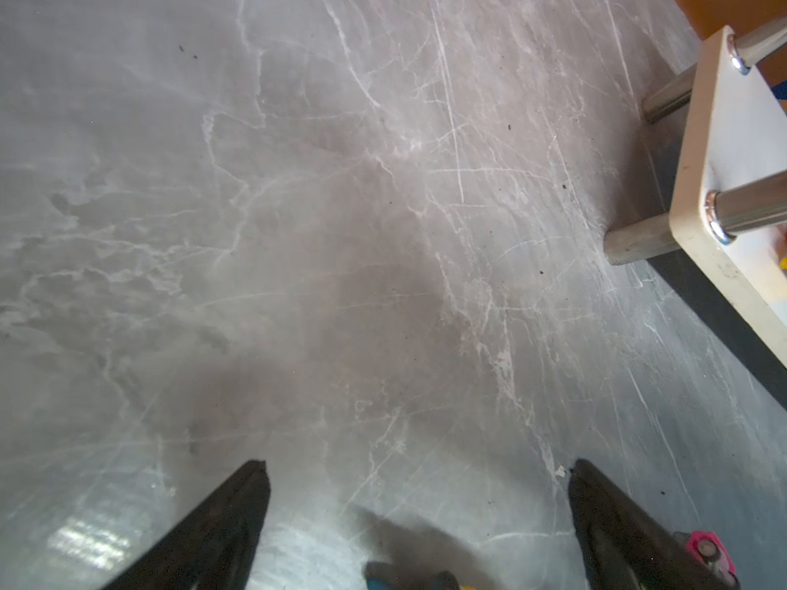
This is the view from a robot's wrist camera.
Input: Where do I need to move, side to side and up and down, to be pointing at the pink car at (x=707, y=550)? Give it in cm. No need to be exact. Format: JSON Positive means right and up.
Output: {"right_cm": 17, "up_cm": -13}
